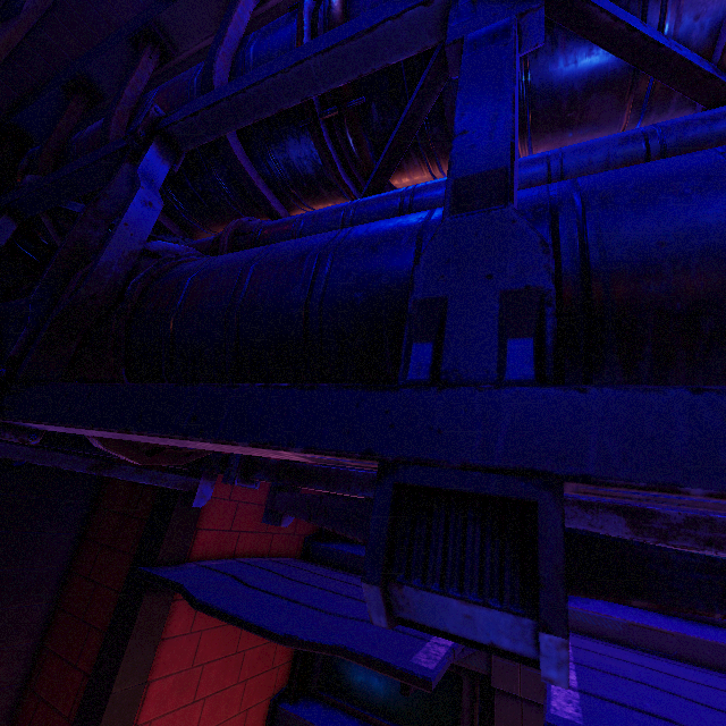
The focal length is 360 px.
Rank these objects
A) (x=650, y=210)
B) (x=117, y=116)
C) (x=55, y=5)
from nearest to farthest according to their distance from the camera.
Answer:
(x=650, y=210)
(x=117, y=116)
(x=55, y=5)

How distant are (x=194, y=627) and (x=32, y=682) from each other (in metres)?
2.30

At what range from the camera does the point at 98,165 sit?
305 centimetres

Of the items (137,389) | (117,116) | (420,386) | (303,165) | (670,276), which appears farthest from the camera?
(117,116)

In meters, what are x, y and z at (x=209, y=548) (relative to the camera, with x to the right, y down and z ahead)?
(-2.58, 3.11, 6.09)

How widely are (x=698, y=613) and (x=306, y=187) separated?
3.81m

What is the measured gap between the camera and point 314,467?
314cm

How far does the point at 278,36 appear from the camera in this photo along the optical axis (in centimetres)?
303

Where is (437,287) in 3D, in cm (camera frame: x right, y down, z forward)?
(21, -22, 104)

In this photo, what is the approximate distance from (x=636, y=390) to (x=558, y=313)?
51cm

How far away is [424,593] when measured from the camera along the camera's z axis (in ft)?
2.43

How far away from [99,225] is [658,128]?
3.73 metres

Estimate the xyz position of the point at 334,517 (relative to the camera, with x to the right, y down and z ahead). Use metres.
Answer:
(-0.12, 0.63, 1.47)

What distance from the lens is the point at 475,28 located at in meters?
1.50

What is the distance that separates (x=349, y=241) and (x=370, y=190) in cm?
170

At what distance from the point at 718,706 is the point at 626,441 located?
5.11 metres

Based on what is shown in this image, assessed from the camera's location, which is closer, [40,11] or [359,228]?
[359,228]

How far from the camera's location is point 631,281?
108 centimetres

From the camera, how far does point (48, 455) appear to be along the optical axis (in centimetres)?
333

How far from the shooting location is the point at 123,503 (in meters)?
6.16

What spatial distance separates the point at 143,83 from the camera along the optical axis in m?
4.05

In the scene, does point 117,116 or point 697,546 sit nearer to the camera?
point 697,546

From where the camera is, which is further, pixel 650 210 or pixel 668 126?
pixel 668 126
